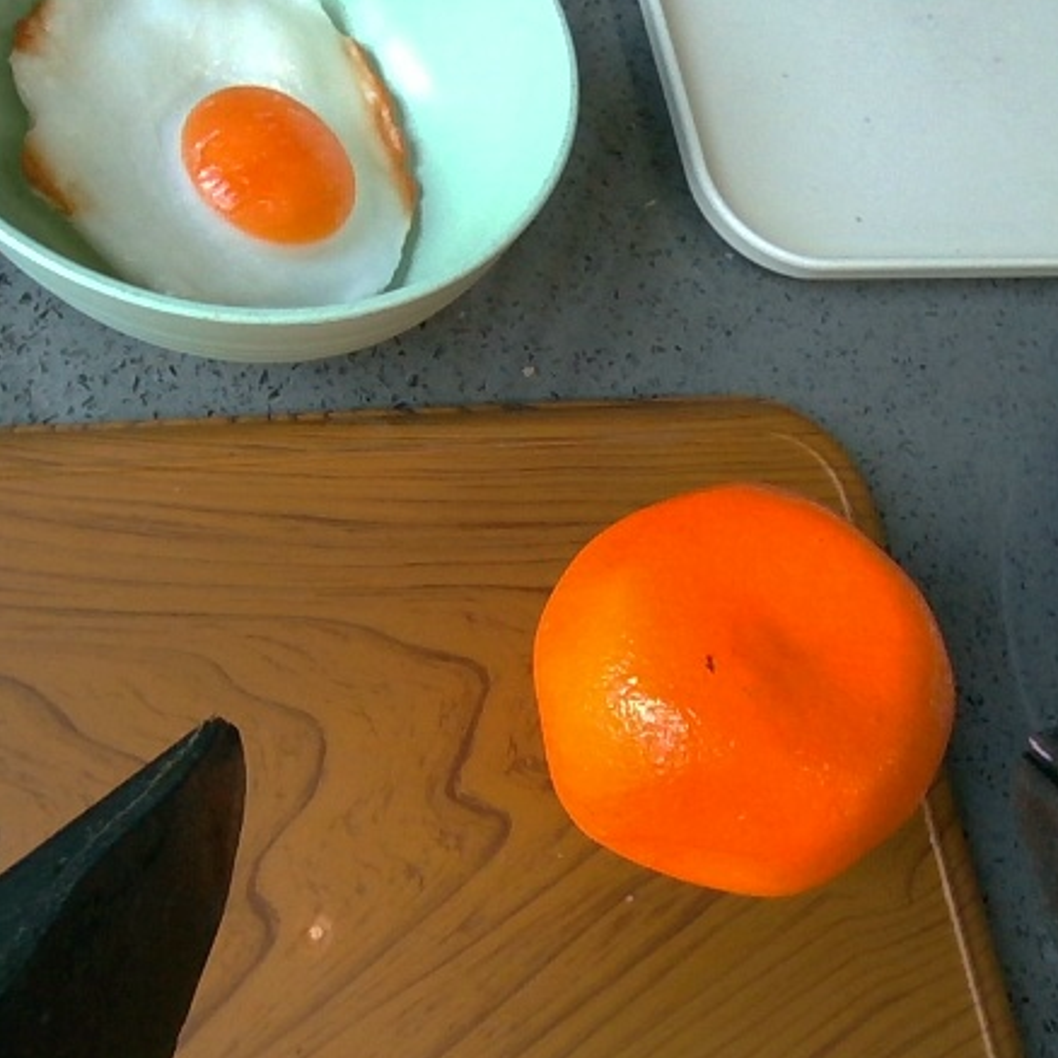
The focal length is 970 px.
**Given the orange at [745, 672] and the wooden board at [10, 612], return the one closer to the camera.**
orange

**How wide should I open the fingers to get around the orange at [745, 672]? (in centimeters)**
7.0

**How far is it from the orange at [745, 672] over to the wooden board at [10, 612]? (in centimeters)**
13.3

